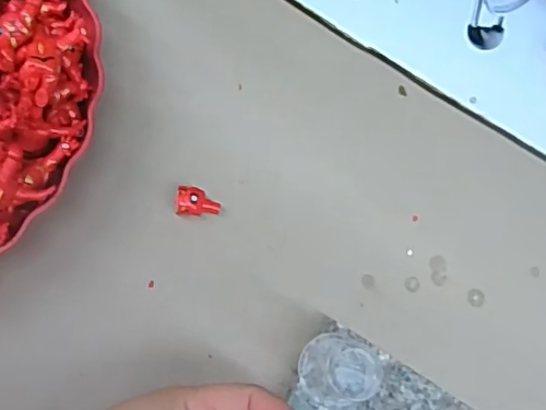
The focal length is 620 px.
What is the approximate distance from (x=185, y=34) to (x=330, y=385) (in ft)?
0.732

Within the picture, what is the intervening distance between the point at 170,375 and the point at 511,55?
0.285 m

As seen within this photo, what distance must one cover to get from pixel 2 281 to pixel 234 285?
0.426 ft

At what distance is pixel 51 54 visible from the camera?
11.61 inches

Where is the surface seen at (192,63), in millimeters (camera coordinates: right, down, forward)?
(-52, -87, 378)

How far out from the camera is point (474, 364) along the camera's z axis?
37.3 centimetres

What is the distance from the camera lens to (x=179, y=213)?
13.94 inches

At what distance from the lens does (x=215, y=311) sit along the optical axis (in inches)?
13.72

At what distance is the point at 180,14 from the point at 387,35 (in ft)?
0.424

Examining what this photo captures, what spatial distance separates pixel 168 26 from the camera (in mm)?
379

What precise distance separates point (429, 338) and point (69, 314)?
20.6 cm

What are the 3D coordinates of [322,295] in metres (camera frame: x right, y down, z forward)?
(0.026, 0.052, 0.361)

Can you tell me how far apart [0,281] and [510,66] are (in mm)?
332

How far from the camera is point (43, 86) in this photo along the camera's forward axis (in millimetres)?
293

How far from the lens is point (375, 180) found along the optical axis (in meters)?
0.384

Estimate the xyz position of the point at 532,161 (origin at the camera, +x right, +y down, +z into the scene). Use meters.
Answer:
(0.153, -0.027, 0.395)

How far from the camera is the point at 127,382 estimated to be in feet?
1.083

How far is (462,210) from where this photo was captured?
0.386 meters
